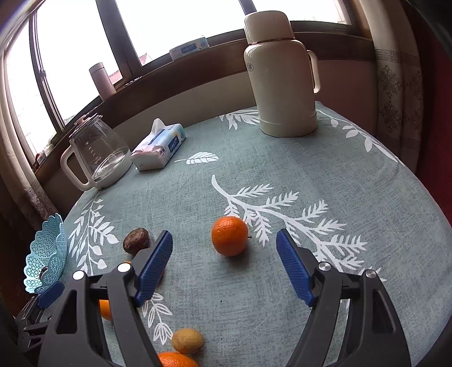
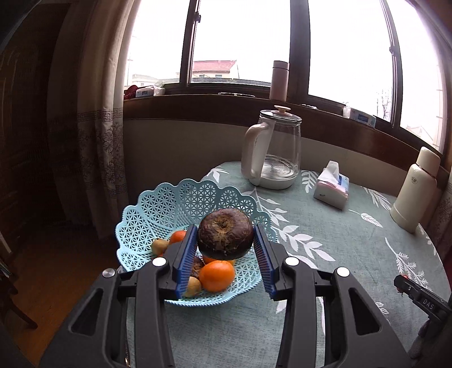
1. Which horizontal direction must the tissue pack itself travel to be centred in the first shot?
right
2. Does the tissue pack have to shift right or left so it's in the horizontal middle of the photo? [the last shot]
left
